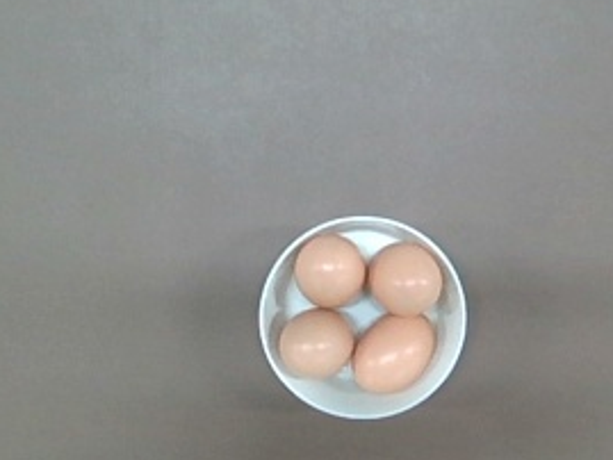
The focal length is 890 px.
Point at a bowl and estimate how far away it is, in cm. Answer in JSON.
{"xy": [336, 397], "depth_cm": 52.5}
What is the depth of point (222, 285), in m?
0.55
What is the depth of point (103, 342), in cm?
55.7
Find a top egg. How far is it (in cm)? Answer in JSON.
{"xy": [329, 267], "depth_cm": 50.1}
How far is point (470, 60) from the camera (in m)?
0.54
